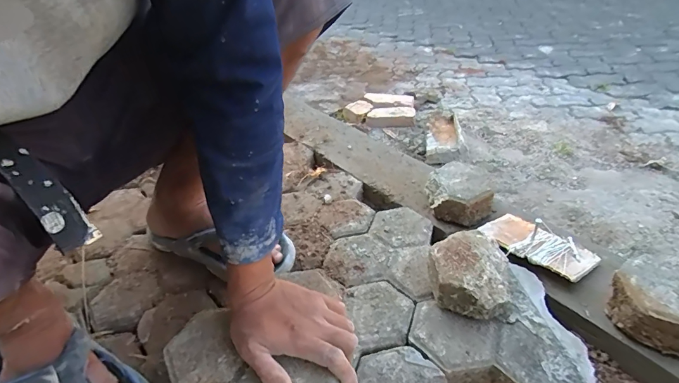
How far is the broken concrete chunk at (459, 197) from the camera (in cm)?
64.8
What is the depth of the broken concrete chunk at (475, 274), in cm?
49.6
